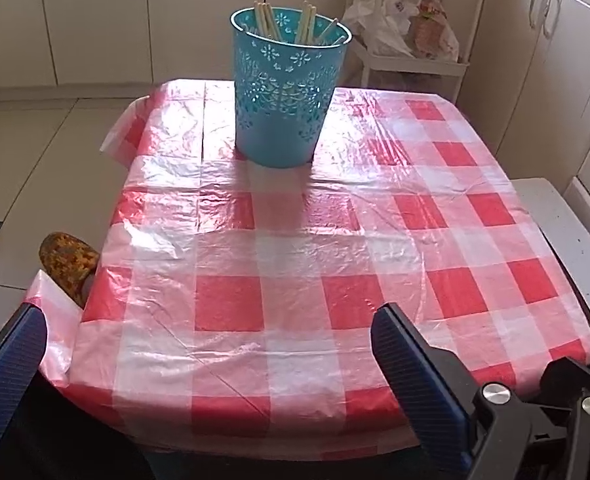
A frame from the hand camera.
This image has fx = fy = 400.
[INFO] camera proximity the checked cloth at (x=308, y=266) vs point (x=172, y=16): The checked cloth at (x=308, y=266)
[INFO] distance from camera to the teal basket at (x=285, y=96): 388 mm
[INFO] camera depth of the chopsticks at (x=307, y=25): 427 mm
